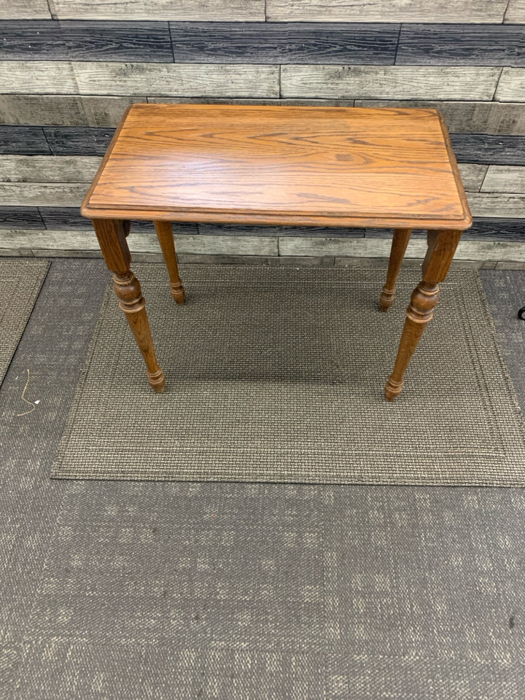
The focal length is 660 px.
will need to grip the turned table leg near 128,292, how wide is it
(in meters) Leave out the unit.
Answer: 0.045
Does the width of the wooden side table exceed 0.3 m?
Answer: yes
